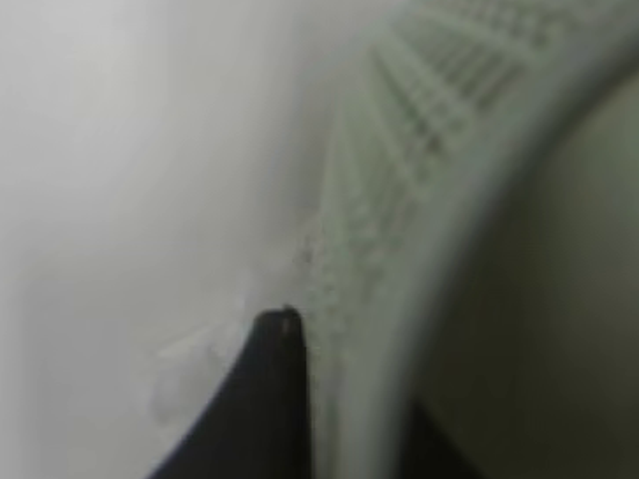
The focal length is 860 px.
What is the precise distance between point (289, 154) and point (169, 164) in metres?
0.03

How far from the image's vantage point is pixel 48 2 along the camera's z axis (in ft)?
0.54

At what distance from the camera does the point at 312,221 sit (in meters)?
0.18

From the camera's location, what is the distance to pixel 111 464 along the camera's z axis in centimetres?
19.2

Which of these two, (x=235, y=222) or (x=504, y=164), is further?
(x=235, y=222)

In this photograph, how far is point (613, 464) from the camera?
0.564 ft

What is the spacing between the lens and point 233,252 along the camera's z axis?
0.594 feet

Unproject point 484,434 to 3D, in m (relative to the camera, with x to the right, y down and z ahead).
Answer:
(0.030, 0.036, 0.165)

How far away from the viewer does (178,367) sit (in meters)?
0.18

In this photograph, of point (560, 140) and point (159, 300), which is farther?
point (159, 300)

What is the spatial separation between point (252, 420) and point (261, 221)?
3.62 inches

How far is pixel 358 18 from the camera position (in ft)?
0.56

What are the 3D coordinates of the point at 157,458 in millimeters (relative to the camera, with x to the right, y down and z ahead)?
(-35, 47, 193)

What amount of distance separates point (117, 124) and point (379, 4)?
0.06 metres

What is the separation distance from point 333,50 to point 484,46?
0.104 ft

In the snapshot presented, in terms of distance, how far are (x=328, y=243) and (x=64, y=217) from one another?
0.05 m

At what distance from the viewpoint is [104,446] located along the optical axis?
191 millimetres

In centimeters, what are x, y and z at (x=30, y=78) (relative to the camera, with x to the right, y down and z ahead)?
(-5.7, -3.2, 16.8)

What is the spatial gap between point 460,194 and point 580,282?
0.03m

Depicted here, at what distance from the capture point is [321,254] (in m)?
0.18

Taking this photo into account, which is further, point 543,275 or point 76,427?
point 76,427
